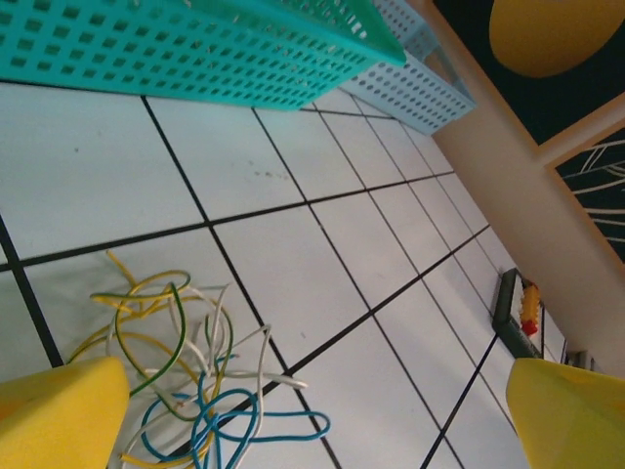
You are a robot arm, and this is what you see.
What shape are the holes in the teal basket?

Small squares

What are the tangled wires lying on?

The white tiled surface

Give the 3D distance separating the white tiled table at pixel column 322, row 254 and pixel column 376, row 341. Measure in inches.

3.0 in.

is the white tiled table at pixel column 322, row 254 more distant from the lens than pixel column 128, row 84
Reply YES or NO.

YES.

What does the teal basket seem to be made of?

Plastic

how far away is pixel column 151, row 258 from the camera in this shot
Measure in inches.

7.8 in.

